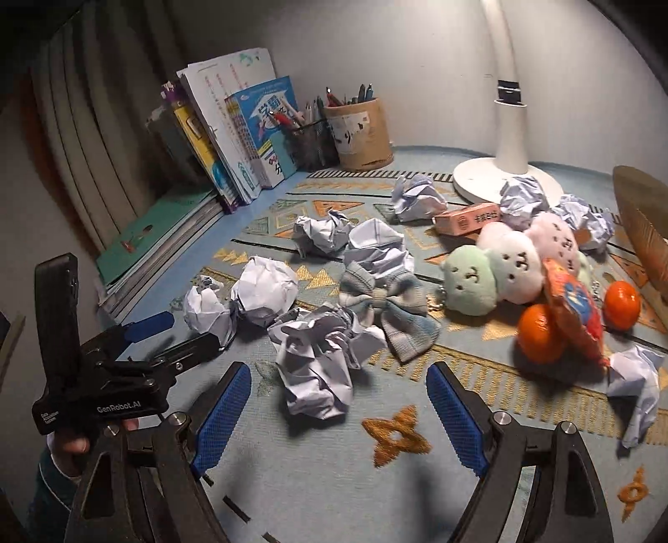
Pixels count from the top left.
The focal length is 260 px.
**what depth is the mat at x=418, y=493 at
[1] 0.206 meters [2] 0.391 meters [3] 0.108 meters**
3

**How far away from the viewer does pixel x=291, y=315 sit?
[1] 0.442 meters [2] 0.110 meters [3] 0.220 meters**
3

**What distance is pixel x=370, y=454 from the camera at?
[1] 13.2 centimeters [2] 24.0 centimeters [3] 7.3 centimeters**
1

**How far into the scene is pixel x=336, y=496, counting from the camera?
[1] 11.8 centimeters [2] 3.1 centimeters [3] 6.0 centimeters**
1

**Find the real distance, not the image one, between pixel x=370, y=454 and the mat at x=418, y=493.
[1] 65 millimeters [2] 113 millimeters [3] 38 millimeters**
3

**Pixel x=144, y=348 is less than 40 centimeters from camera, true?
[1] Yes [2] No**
1

